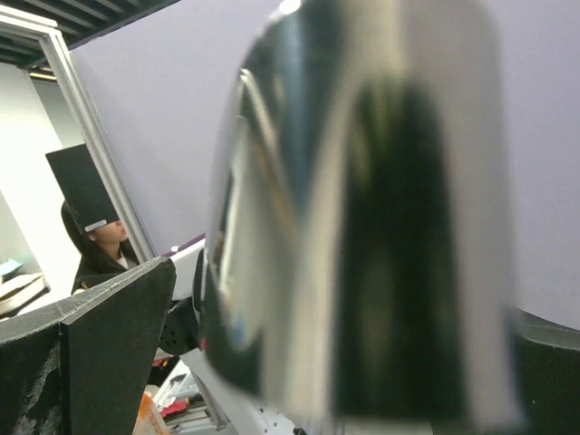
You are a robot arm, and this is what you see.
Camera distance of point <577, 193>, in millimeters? 680 millimeters.
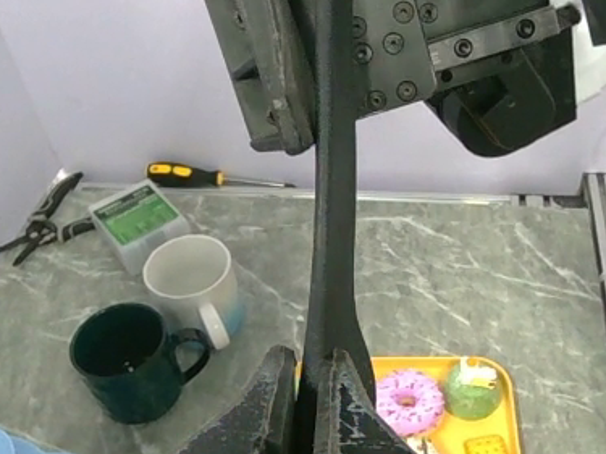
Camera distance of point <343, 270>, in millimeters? 151 millimeters.
